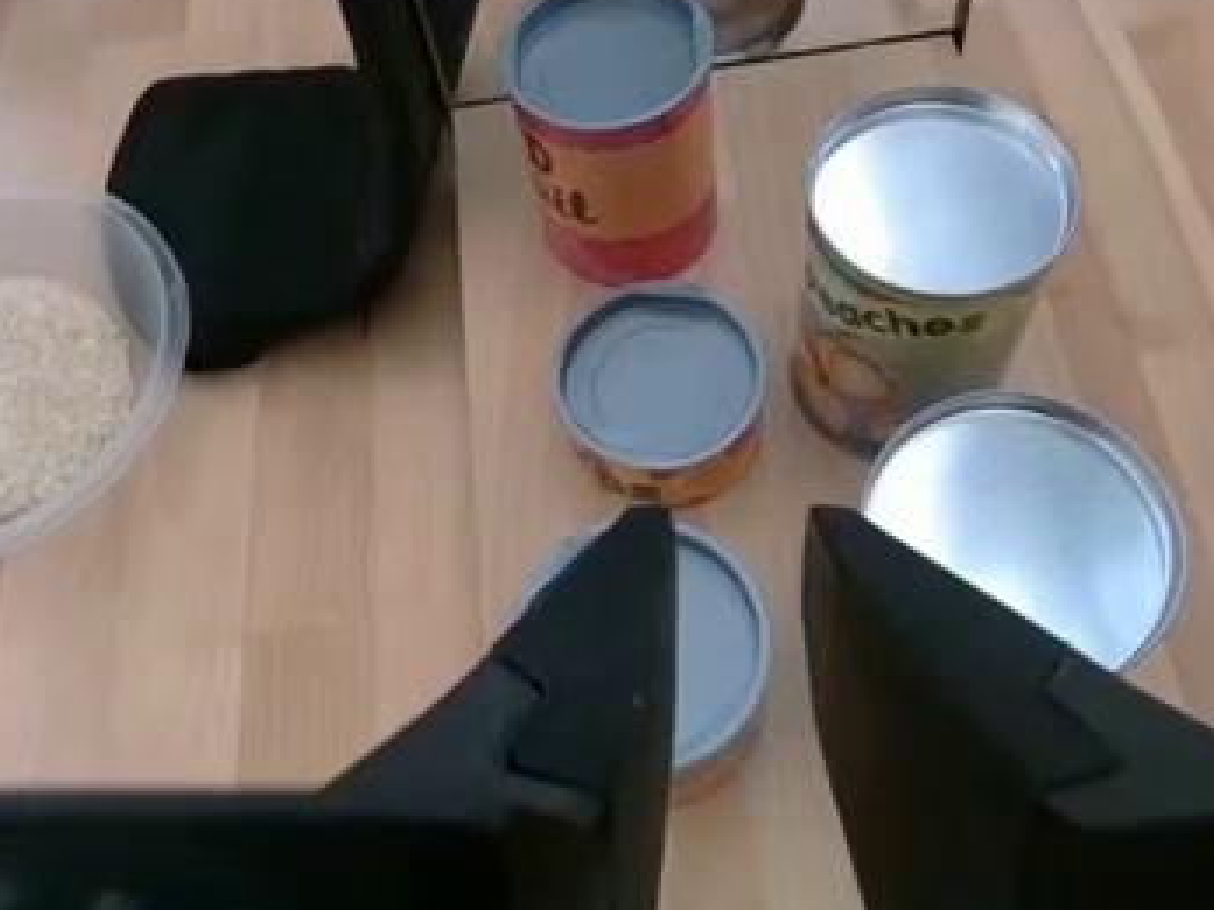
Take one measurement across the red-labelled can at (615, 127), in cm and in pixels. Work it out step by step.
Real size ≈ 5.8 cm
Opposite edges: (524, 129), (713, 125)
Apparent size = sqrt((713 - 524)^2 + (129 - 125)^2) = 189 px
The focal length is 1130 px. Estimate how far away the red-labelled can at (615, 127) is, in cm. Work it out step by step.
Distance from the camera = focal length * real size / apparent size = 1130 * 5.8 / 189 = 34.7 cm
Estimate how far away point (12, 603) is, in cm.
41.2
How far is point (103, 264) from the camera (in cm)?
44.8
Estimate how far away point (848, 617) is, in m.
0.09
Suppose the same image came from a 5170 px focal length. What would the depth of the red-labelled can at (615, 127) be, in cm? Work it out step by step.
Distance from the camera = focal length * real size / apparent size = 5170 * 5.8 / 189 = 158.7 cm
